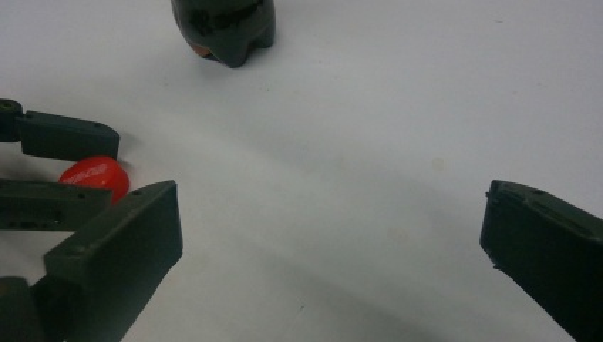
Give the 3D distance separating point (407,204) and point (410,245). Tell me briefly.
Just about 20 millimetres.
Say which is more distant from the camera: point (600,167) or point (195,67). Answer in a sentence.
Point (195,67) is the farther one.
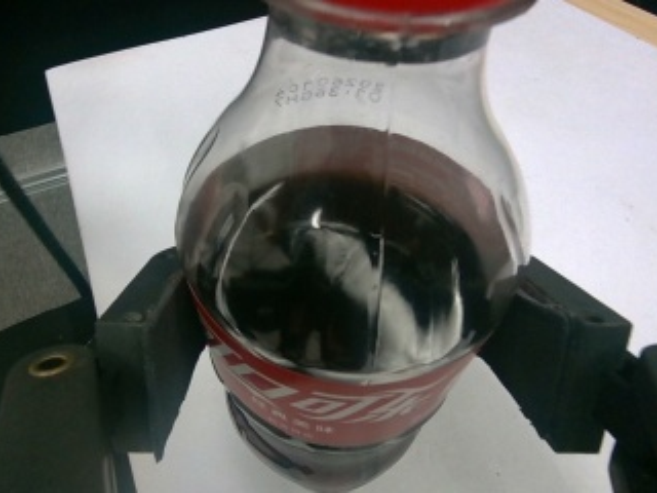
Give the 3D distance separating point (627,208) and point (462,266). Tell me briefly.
Just about 265 millimetres.
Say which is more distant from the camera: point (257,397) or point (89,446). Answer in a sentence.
Point (257,397) is the farther one.
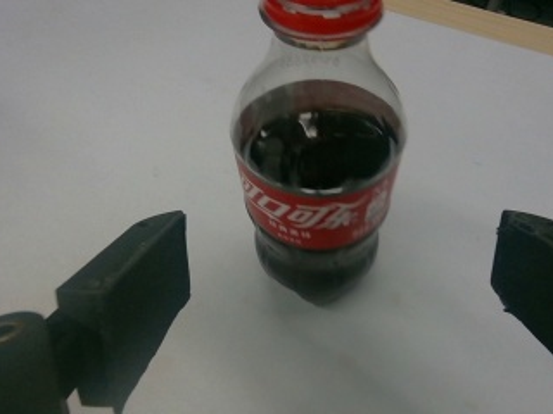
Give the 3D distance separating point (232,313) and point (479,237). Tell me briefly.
Just about 148 millimetres.
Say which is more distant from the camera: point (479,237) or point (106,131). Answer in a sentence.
Point (106,131) is the farther one.
